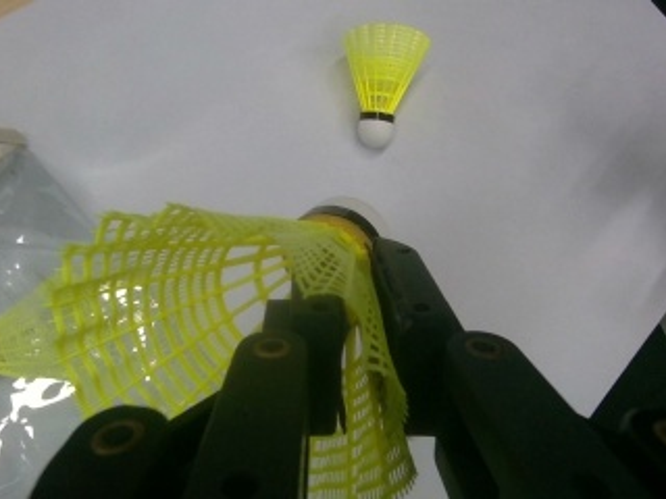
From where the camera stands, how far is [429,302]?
0.277 ft

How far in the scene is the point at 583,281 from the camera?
0.385 m

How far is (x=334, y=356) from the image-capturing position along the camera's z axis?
8.2 centimetres

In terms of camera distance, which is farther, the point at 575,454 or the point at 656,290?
the point at 656,290

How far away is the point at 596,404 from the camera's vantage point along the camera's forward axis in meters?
0.365

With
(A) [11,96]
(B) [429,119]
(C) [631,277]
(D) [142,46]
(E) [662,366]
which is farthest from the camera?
(E) [662,366]

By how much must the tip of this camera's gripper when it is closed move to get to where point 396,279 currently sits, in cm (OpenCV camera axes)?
(0.9, 0.0, -2.0)

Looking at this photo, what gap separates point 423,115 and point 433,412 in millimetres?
329

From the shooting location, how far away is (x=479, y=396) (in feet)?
0.203

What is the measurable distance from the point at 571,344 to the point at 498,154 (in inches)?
6.47

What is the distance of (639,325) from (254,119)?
0.360m

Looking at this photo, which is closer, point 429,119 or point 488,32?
point 429,119

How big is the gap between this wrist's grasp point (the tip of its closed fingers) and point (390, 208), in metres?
0.240

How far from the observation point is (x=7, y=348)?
8.63 inches

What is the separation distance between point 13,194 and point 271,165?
6.61 inches

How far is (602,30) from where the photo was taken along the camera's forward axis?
44.9cm

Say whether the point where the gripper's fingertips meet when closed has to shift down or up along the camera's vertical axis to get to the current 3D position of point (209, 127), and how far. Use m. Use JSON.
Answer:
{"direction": "up", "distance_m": 0.094}

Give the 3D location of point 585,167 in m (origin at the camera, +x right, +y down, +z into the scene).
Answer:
(0.223, -0.073, 0.410)

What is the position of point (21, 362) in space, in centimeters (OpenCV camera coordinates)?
(-16.0, 5.8, 22.0)

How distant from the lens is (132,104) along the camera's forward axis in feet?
0.999

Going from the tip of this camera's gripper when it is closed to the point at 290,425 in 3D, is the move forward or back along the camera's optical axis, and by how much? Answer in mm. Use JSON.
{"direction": "back", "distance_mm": 56}

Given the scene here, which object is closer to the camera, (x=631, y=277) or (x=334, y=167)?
(x=334, y=167)

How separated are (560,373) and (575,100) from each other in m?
0.244

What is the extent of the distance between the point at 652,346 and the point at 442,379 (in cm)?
53.4

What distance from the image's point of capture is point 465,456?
6.8cm

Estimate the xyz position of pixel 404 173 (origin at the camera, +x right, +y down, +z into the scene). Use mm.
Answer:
(56, -59, 356)

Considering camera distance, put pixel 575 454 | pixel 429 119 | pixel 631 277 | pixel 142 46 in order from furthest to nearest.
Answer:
pixel 631 277 > pixel 429 119 > pixel 142 46 > pixel 575 454
